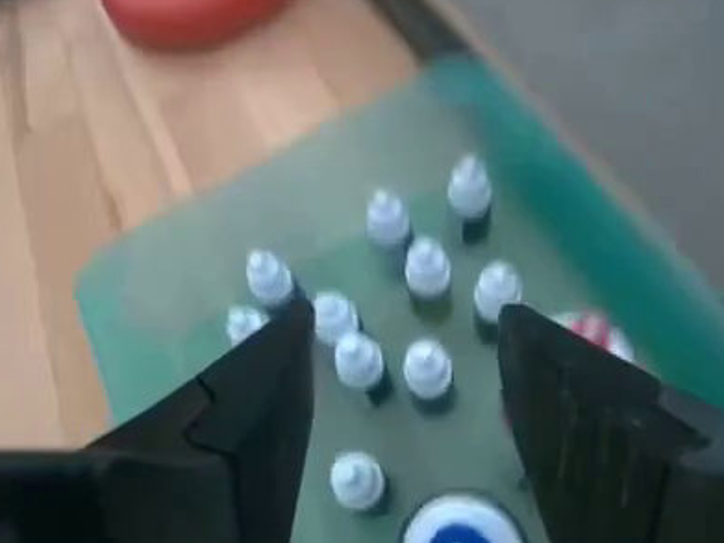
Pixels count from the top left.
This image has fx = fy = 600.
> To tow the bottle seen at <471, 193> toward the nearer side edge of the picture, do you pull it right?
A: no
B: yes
B
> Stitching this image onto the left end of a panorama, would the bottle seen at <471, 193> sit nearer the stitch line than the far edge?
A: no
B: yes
B
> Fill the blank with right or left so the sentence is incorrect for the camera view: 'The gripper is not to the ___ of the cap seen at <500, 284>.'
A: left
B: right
A
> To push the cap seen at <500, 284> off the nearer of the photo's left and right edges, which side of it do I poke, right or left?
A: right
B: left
B
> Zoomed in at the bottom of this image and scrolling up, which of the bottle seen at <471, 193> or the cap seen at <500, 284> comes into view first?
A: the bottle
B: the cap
B
